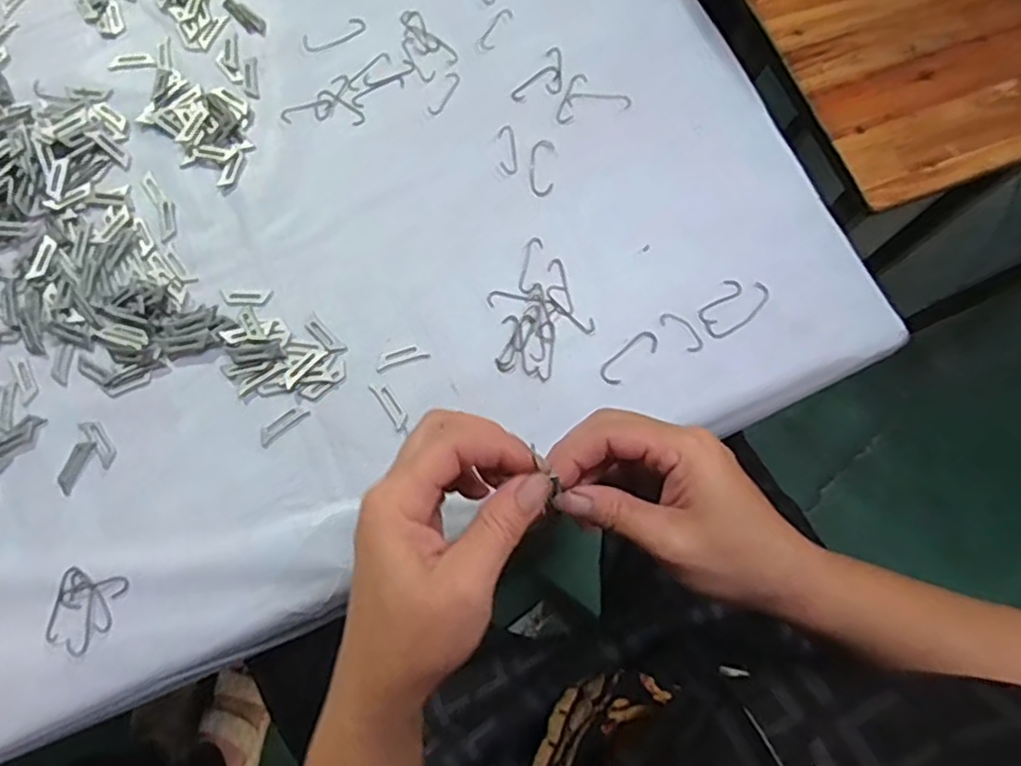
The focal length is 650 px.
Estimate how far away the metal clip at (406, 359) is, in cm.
43.2
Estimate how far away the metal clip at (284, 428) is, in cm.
42.3
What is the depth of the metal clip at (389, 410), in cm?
42.2
